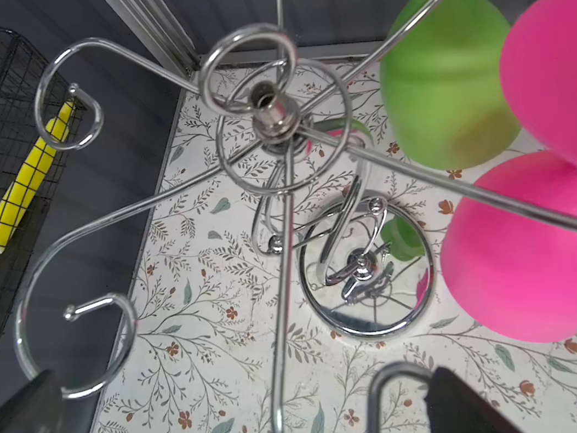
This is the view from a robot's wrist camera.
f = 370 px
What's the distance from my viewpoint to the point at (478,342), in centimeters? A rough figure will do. Maybe 40 cm.
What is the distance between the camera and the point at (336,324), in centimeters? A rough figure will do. Its depth is about 43 cm.
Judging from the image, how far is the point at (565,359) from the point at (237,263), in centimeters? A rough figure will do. Best guess: 34 cm.
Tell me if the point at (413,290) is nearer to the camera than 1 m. yes
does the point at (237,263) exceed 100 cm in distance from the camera no
